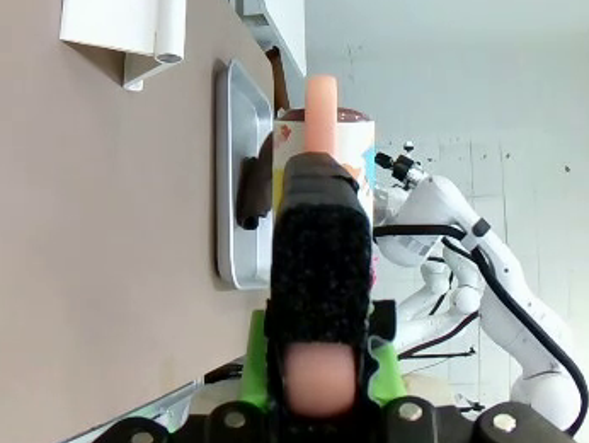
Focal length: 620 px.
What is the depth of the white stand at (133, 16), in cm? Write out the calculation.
Physical size ~ 10.8 cm
Edges: (63, 8), (184, 22)
Size in pixels = sqrt((184 - 63)**2 + (22 - 8)**2) = 122 px
Distance from the camera = focal length * physical size / size in pixels = 620 * 10.8 / 122 = 54.9 cm
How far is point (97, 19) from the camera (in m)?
0.516
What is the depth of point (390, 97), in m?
3.872
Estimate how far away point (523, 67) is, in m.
3.729
